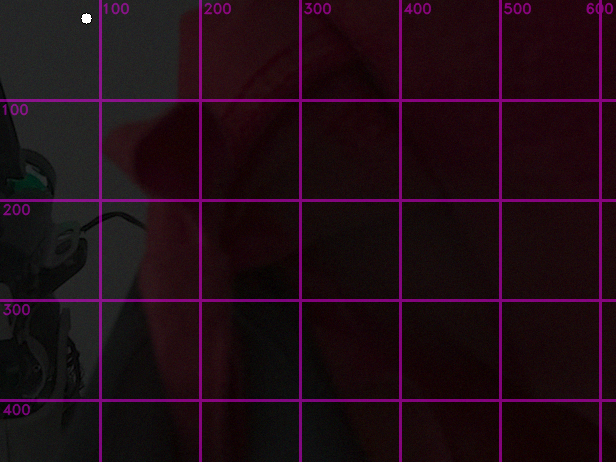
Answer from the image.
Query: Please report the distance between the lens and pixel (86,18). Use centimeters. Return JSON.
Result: {"result_cm": 63.9}
